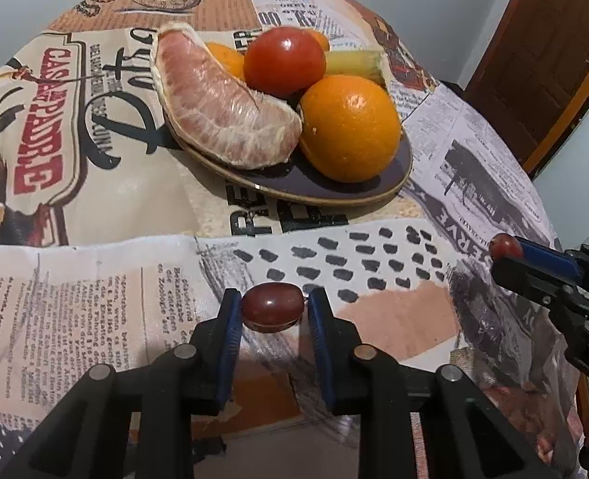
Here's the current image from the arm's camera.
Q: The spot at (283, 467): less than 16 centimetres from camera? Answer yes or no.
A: yes
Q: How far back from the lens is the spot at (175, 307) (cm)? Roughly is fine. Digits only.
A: 12
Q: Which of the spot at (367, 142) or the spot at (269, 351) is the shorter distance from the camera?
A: spot at (269, 351)
